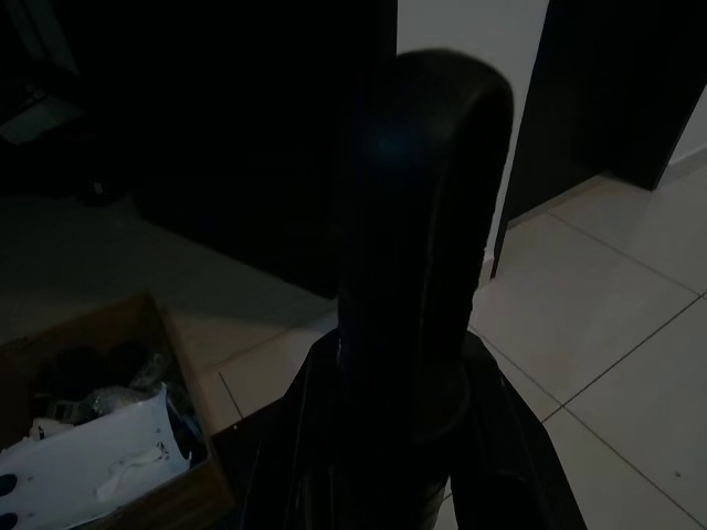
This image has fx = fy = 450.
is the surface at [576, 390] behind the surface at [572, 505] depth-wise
yes
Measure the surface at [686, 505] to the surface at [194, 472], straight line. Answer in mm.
The actual distance between the surface at [686, 505] and the surface at [194, 472] is close to 796 millimetres.
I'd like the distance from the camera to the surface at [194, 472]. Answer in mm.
The distance between the camera and the surface at [194, 472] comes out to 648 millimetres.
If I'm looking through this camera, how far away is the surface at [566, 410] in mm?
The surface at [566, 410] has a depth from the camera of 874 millimetres.
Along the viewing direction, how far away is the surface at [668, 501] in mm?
The range from the camera to the surface at [668, 501] is 747 millimetres.
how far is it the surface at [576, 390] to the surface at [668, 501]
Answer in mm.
Measured point to point, the surface at [576, 390] and the surface at [668, 501] are 222 millimetres apart.
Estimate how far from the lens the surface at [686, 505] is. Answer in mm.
The distance from the camera to the surface at [686, 505] is 744 millimetres.
